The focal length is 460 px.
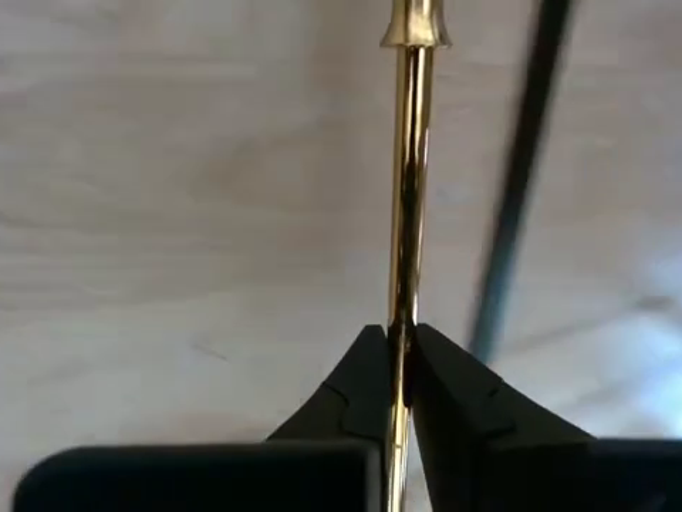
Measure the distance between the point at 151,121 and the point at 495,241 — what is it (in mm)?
102

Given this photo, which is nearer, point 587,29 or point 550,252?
point 587,29

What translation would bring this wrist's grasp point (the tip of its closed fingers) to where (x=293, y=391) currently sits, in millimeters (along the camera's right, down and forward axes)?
(-26, 18, 22)

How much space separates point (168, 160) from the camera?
0.090m

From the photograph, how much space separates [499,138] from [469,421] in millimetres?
87

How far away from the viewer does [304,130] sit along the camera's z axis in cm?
9.9

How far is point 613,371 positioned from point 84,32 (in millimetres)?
246

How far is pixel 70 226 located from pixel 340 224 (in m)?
0.057

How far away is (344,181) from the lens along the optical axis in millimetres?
109

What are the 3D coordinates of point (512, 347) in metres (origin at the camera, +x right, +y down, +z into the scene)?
(0.065, 0.035, 0.172)

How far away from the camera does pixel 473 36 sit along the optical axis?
0.108m

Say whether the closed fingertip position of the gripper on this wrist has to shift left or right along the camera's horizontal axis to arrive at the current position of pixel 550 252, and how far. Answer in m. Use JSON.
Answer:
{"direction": "right", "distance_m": 0.060}

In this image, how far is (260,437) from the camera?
13.2 cm

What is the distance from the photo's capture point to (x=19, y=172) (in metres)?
0.080

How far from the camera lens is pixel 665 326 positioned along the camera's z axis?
0.743 ft

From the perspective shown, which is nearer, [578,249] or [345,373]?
[345,373]

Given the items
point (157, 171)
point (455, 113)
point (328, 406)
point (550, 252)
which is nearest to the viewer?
point (328, 406)

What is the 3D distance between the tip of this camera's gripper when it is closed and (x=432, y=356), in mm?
25

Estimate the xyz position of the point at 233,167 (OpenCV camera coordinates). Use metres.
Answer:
(-0.022, -0.018, 0.096)

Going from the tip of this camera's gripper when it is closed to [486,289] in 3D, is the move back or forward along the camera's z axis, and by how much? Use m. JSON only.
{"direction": "forward", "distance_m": 0.041}

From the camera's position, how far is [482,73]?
0.113m

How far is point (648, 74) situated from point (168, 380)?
166 mm

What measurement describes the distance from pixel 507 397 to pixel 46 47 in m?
0.091

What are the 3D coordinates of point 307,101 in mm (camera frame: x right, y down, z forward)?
(-7, -32, 97)

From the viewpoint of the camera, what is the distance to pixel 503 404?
6.6 centimetres

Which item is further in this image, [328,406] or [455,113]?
[455,113]

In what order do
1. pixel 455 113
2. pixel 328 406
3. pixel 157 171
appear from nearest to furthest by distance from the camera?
pixel 328 406 < pixel 157 171 < pixel 455 113
